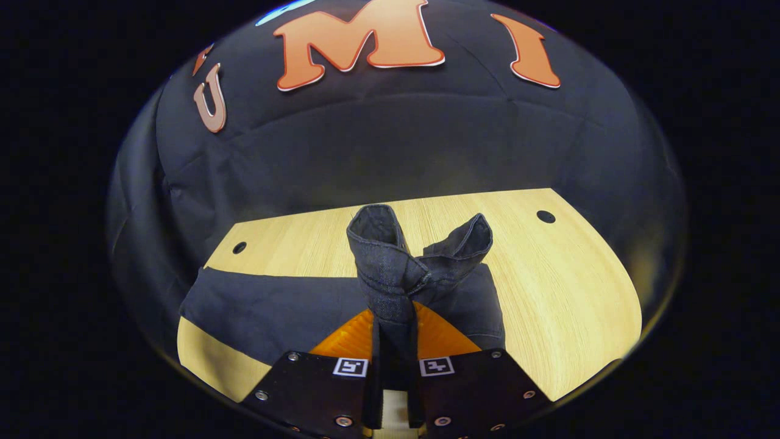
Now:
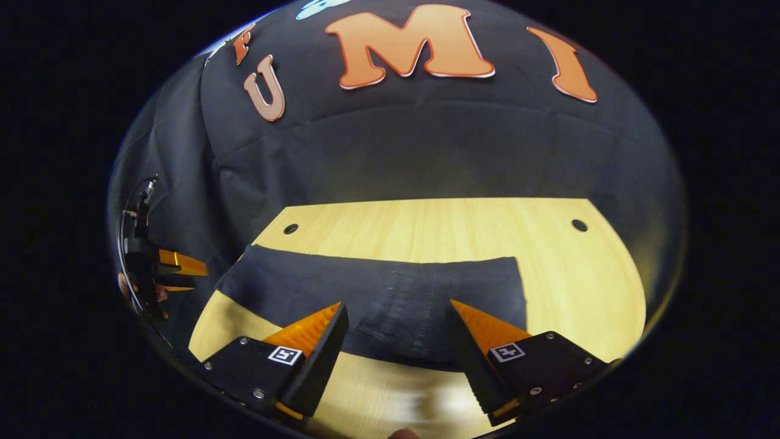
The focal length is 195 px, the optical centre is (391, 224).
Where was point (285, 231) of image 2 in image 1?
[234, 251]
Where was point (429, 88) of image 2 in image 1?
[372, 82]
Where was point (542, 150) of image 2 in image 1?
[500, 141]
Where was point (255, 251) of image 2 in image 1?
[208, 274]
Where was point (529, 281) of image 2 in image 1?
[499, 285]
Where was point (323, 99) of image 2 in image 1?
[263, 104]
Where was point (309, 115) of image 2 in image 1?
[250, 122]
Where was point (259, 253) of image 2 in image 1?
[211, 277]
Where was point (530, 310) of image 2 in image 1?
[506, 317]
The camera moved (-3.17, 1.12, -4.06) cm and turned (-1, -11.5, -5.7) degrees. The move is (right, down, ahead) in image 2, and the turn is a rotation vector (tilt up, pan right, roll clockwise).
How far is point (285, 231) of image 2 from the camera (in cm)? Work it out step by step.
Match in image 1: (234, 251)
Lens distortion: too large to triangulate
Depth ≈ 57.9 cm
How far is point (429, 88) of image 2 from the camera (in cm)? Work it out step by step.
Match in image 1: (372, 82)
Lens distortion: too large to triangulate
Depth ≈ 34.1 cm
